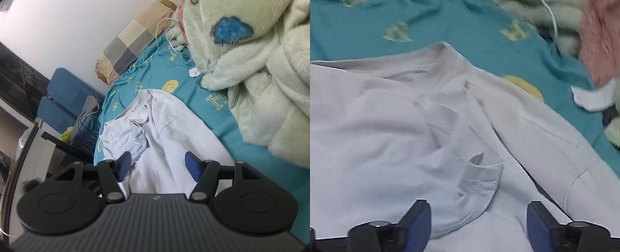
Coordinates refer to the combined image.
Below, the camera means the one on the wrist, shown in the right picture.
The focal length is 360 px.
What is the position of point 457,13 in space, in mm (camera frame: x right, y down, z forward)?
(-15, -201, 619)

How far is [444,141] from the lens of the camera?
0.897 ft

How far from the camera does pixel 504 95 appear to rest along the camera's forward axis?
39.1cm

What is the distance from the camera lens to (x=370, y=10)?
587 mm

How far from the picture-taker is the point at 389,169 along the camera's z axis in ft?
0.843

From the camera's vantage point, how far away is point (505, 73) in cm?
46.2

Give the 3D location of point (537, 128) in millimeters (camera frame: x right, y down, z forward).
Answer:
(71, 3, 343)

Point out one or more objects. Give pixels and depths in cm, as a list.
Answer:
- pale lavender-white T-shirt [343, 134]: 28.4 cm

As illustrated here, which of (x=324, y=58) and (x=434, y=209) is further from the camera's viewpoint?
(x=324, y=58)

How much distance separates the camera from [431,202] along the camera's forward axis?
23.7cm

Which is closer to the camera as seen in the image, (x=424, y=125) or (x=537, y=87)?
(x=424, y=125)

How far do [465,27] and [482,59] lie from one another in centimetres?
11.2

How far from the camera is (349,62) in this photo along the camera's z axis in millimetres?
398

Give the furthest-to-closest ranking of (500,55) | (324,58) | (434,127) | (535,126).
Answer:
(500,55), (324,58), (535,126), (434,127)

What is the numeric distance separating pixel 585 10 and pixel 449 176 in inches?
15.91

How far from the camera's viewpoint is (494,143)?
0.295 m

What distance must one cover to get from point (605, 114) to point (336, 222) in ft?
1.130

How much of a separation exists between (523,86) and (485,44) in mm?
121
